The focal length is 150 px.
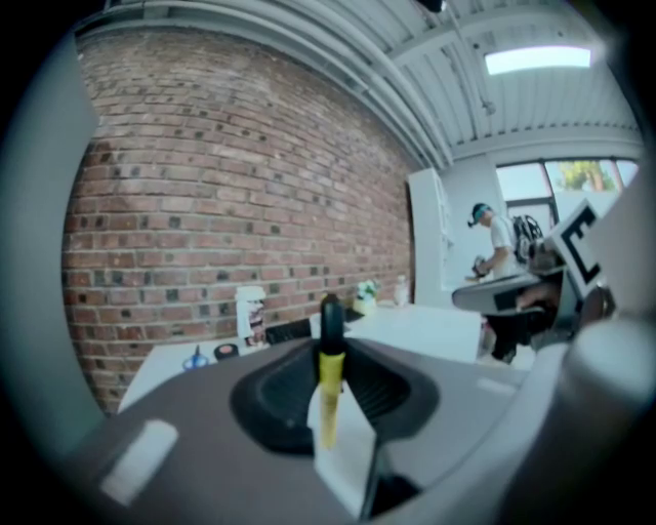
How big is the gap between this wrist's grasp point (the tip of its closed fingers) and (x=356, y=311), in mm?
657

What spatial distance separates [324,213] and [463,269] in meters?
2.29

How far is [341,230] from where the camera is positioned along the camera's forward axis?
820 millimetres

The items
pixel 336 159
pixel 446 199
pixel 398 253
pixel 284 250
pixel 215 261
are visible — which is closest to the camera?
pixel 215 261

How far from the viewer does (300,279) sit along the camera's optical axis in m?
0.66

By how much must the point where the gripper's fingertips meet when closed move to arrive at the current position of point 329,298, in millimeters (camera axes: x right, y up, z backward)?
(-7, 29, 6)

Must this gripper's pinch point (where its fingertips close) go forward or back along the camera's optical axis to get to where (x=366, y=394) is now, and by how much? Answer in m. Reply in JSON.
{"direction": "back", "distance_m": 0.033}

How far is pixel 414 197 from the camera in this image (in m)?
1.32

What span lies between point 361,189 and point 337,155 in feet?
0.85

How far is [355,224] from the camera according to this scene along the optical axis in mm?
891

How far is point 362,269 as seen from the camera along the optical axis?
92.6 cm

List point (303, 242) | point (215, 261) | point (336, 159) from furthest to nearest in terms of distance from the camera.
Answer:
1. point (336, 159)
2. point (303, 242)
3. point (215, 261)

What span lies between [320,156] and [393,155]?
3.350ft

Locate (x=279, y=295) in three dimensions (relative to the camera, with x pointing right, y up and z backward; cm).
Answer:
(-19.8, -13.0, -59.6)

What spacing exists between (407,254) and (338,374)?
1.47 metres

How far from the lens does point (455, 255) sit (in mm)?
1926

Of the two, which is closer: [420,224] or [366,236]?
[366,236]

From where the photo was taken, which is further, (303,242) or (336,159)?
(336,159)

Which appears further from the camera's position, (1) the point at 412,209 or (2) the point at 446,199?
(2) the point at 446,199

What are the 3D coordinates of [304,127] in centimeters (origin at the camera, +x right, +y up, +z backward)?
(-12.7, 72.3, -66.3)

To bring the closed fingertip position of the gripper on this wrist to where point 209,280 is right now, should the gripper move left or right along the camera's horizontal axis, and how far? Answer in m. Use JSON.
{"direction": "left", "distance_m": 0.403}

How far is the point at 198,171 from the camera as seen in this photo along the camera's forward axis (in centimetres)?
39.3

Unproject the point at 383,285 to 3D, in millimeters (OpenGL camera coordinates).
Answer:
(401, -162, -1086)

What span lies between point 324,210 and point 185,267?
626mm

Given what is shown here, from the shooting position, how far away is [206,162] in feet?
1.33

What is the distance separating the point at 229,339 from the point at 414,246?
168.5 cm

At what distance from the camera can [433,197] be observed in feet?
3.90
